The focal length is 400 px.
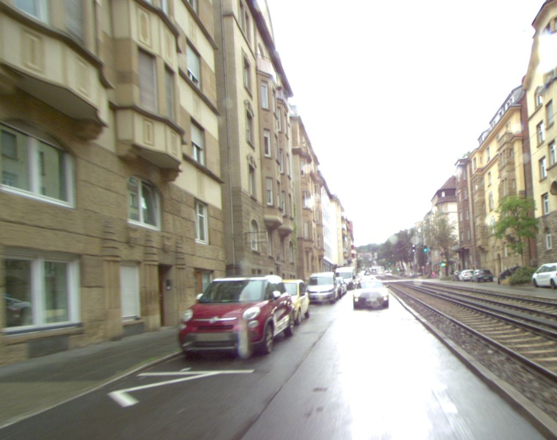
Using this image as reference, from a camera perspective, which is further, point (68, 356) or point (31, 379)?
point (68, 356)

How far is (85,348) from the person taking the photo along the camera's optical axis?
1032 centimetres

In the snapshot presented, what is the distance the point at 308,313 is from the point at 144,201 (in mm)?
6726

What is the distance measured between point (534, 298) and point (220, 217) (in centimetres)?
1506

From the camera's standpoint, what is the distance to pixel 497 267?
149ft

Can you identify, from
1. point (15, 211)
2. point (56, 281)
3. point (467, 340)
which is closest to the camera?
point (467, 340)

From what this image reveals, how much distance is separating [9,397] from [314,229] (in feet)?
144

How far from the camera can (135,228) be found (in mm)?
13396

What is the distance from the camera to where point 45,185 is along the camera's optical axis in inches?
441

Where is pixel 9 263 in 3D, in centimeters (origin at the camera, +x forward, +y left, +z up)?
(915, 499, -96)

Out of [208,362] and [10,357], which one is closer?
[208,362]

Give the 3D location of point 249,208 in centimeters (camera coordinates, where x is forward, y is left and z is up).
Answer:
(2389, 134, 52)

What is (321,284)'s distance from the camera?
2468 cm

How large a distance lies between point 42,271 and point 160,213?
4789mm

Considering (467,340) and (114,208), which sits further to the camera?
(114,208)

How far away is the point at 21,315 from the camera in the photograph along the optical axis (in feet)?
32.7

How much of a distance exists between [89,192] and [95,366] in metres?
4.62

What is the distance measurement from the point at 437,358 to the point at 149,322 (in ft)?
29.9

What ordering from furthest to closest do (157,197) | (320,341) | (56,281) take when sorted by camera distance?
(157,197) → (56,281) → (320,341)

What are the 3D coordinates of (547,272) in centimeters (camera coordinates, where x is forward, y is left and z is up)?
(2232, -1731, -317)

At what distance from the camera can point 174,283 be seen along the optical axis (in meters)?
14.7

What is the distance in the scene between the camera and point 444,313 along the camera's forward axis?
14.7 meters

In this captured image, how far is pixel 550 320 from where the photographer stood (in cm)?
1016
